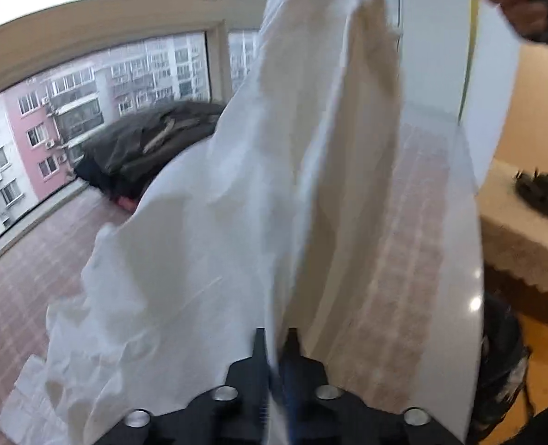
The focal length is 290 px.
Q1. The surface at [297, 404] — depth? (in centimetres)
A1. ~6.5cm

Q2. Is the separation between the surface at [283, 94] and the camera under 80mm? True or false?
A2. False

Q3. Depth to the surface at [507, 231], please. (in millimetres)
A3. ~624mm

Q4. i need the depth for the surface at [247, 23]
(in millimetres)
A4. ~775mm

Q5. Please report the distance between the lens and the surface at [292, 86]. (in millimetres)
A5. ~109mm

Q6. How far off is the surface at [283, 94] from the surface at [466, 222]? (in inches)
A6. ~15.2in

